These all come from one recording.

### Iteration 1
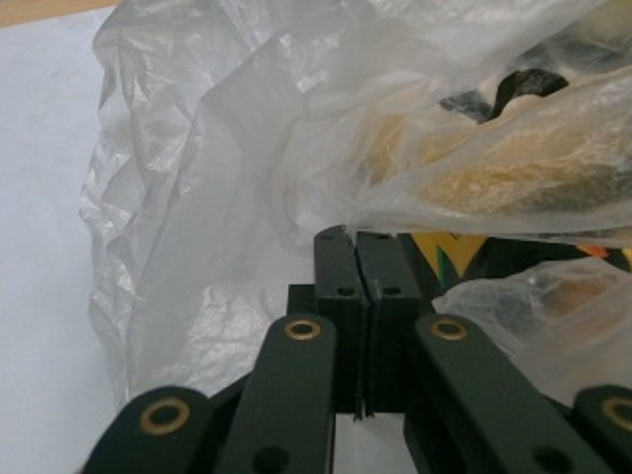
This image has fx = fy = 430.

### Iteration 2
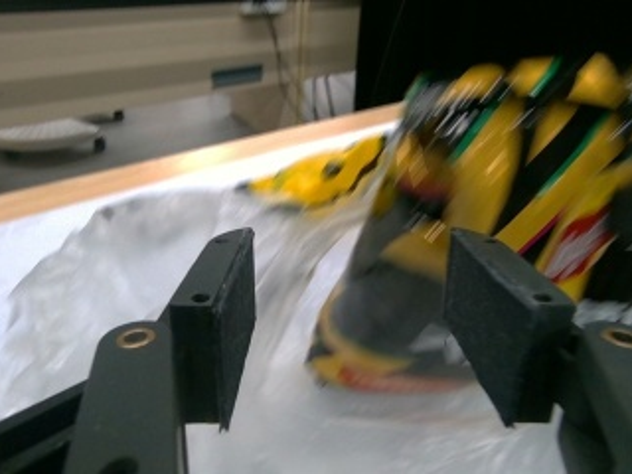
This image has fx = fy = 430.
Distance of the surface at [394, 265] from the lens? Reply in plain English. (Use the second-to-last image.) The range from the camera to the surface at [394, 265] is 89 millimetres.
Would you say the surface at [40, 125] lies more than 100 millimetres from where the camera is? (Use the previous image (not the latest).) Yes.
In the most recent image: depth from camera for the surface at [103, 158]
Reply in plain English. The depth of the surface at [103, 158] is 1704 millimetres.
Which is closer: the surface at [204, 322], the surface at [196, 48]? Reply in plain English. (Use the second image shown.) When the surface at [204, 322] and the surface at [196, 48] are compared by distance to the camera, the closer is the surface at [204, 322].
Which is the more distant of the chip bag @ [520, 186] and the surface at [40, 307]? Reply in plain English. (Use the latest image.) Of the chip bag @ [520, 186] and the surface at [40, 307], the more distant from the viewpoint is the surface at [40, 307].
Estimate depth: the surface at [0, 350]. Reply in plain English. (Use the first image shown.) The distance between the lens and the surface at [0, 350] is 167 millimetres.
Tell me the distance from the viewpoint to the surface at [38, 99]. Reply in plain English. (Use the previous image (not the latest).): The surface at [38, 99] is at a depth of 261 millimetres.
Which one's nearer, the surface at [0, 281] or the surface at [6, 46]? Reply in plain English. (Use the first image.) Of the surface at [0, 281] and the surface at [6, 46], the camera is closer to the surface at [0, 281].
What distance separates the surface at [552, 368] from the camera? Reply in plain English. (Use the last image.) The depth at the surface at [552, 368] is 75 millimetres.
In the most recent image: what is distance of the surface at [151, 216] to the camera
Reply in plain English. The image puts the surface at [151, 216] at a depth of 396 millimetres.
